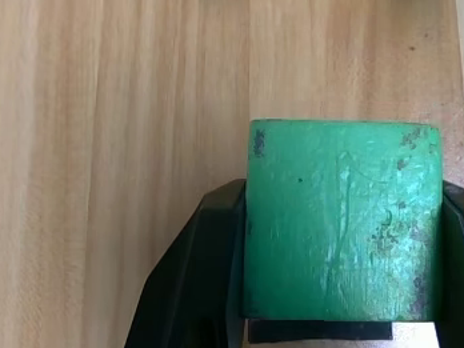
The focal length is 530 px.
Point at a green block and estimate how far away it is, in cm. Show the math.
Location: (343, 194)
Edges: (341, 320), (345, 123)
Span in the image = sqrt((345 - 341)^2 + (320 - 123)^2) = 197 px
Actual span ≈ 4.0 cm
Distance = focal length * actual span / span in the image = 530 * 4.0 / 197 = 10.8 cm
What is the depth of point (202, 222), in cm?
9.8
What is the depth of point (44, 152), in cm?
19.9
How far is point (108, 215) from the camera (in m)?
0.193
